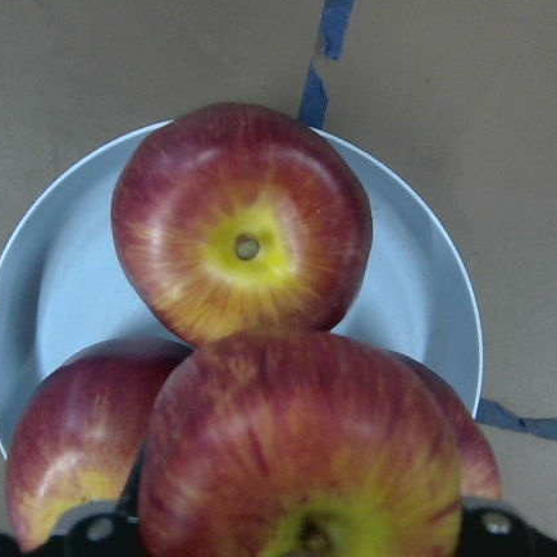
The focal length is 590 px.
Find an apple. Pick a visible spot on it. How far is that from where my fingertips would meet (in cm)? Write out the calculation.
Where the fingertips would meet: at (274, 465), depth ≈ 16.0 cm
Apple: at (300, 455), depth ≈ 10.5 cm
Forward = object depth − fingertip depth = 10.5 − 16.0 = -5.5 cm
Right of the fingertips ≈ 0.0 cm
Down from the fingertips ≈ -2.2 cm
Total distance = √(forward² + right² + down²) = √((-5.5)² + 0.0² + (-2.2)²) = 5.9 cm
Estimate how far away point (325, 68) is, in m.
0.220
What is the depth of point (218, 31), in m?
0.220
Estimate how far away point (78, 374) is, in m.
0.187
